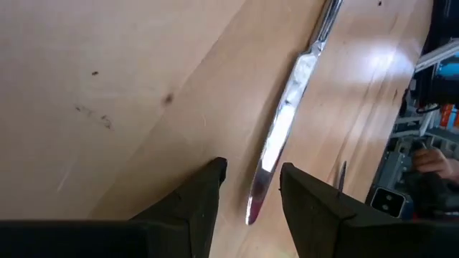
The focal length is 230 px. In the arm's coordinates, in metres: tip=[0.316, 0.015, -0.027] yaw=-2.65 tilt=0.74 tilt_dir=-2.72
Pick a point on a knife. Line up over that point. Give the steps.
Knife: pixel (306, 59)
Spot straight below the gripper: (236, 163)
Offset right in the picture ≈ 0.055 m
Offset up in the picture ≈ 0.047 m
Picture right, in the arm's axes = (cos(yaw), sin(yaw)) = (cos(-2.65), sin(-2.65)) = (-0.882, -0.472)
Picture up, in the arm's axes = (-sin(yaw), cos(yaw)) = (0.472, -0.882)
Move = offset right * picture right + offset up * picture up = 0.055 * (-0.882, -0.472) + 0.047 * (0.472, -0.882) = (-0.026, -0.067) m
Target = tip + move = (0.316, 0.015) + (-0.026, -0.067) = (0.290, -0.052) m
Length of the move = sqrt((-0.026)^2 + (-0.067)^2) = 0.072 m
Already lined up (within 0.02 m)? 0.072 >= 0.02, so no
